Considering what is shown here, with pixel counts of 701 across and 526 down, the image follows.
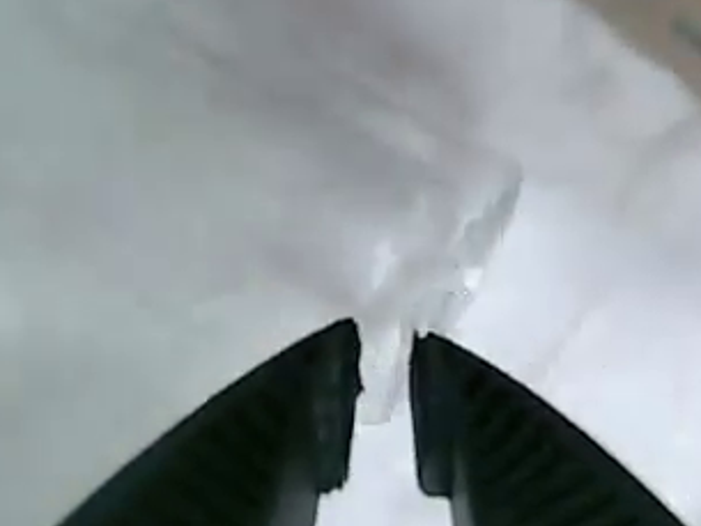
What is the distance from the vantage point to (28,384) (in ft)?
0.58

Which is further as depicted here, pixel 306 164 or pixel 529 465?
pixel 306 164

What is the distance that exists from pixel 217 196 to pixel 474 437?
0.08 m

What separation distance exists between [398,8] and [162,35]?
39 mm

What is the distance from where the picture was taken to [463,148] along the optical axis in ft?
0.56

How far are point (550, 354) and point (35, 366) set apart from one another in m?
0.09

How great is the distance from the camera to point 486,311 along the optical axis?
6.83 inches

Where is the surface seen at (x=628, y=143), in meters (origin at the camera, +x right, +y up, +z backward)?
(0.046, 0.020, -0.171)

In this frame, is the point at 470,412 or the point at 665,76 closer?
the point at 470,412

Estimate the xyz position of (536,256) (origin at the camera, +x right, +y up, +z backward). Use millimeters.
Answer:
(31, 1, -173)

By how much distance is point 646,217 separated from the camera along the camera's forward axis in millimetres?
171

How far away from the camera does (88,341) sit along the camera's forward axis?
178 mm

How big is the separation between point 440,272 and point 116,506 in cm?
8.2

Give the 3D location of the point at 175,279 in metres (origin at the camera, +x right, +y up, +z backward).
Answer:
(-0.029, -0.003, -0.176)

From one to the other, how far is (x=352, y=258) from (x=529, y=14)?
0.164 ft

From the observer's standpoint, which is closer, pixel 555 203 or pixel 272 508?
pixel 272 508

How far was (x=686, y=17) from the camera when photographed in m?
0.14

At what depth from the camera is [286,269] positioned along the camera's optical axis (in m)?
0.17

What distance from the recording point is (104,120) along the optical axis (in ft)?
0.58

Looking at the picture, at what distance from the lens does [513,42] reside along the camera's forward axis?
0.561 ft

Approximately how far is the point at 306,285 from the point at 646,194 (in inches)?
2.32
